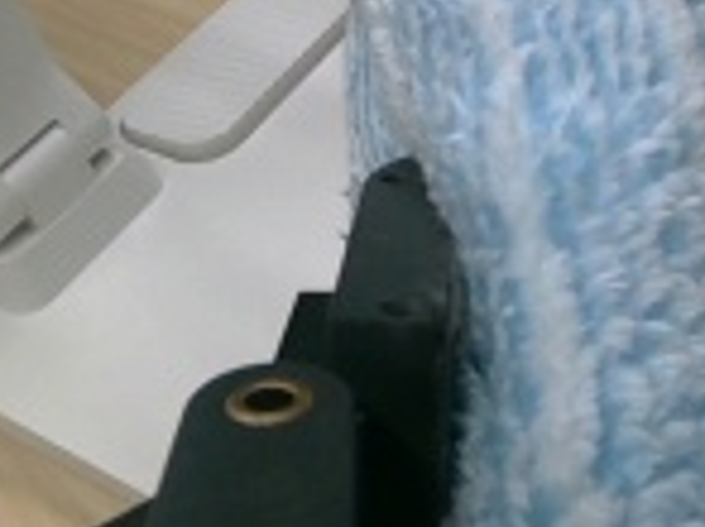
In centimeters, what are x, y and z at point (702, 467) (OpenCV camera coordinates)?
(2.5, 1.4, 7.3)

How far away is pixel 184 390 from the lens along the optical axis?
222mm

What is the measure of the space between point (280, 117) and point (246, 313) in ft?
0.22

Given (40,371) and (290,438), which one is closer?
(290,438)

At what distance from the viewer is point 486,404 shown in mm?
80

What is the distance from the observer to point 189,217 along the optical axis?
0.25 m

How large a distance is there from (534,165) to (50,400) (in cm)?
16.5

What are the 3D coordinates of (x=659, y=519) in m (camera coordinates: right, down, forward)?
(0.021, 0.018, 0.071)

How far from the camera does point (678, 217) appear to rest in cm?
8.1

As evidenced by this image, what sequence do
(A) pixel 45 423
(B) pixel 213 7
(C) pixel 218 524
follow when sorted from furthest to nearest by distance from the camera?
1. (B) pixel 213 7
2. (A) pixel 45 423
3. (C) pixel 218 524

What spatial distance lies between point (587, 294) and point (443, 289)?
0.01 m

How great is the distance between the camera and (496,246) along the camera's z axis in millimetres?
85

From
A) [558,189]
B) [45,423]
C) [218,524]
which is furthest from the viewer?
[45,423]

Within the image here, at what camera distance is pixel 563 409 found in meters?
0.08

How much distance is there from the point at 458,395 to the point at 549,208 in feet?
0.05

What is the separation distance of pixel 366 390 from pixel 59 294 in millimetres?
180

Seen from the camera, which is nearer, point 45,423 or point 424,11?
point 424,11

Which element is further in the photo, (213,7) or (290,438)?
(213,7)

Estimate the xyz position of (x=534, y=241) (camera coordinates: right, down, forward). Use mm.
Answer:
(15, -2, 83)

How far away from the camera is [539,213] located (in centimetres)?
8.3

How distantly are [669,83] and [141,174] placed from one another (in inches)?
7.56

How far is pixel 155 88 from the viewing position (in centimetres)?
29.6

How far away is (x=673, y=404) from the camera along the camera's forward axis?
7.4 centimetres
